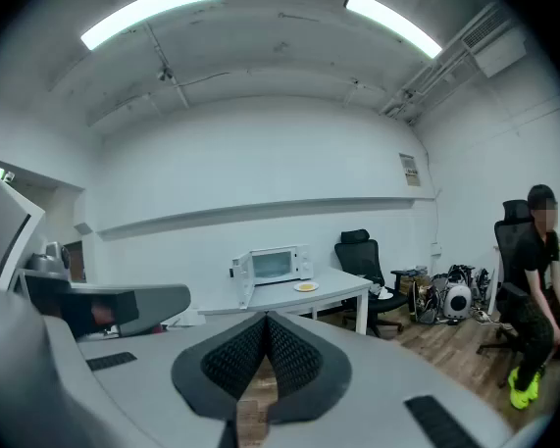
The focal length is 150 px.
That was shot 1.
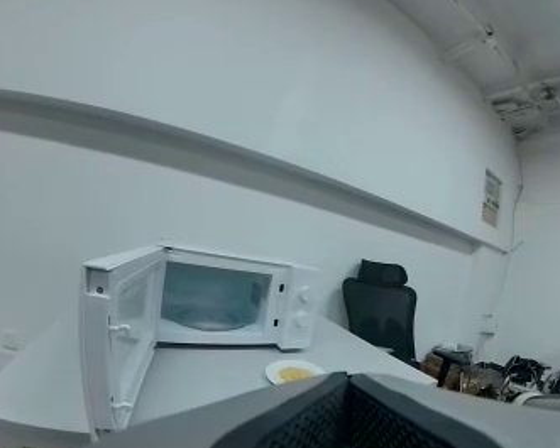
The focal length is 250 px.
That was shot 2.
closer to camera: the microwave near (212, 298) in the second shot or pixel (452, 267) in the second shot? the microwave near (212, 298) in the second shot
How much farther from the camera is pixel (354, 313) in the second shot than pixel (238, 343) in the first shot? 4.3 feet
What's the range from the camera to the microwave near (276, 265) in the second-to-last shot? 3.7 feet
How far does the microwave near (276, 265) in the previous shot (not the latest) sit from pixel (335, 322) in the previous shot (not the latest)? 3.8 feet
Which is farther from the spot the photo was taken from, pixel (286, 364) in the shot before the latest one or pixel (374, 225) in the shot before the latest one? pixel (374, 225) in the shot before the latest one
